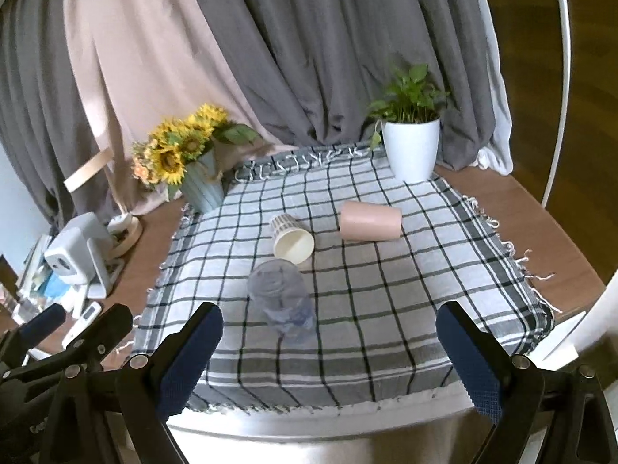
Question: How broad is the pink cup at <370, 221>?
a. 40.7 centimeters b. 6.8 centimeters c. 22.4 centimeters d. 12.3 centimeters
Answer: b. 6.8 centimeters

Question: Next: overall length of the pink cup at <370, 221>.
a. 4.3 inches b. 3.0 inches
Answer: a. 4.3 inches

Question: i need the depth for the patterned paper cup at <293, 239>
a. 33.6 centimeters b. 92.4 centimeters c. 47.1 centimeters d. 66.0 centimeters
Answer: c. 47.1 centimeters

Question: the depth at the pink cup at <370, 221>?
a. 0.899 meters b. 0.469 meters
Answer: b. 0.469 meters

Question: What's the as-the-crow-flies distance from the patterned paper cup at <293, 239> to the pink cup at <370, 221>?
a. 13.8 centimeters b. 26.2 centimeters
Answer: a. 13.8 centimeters

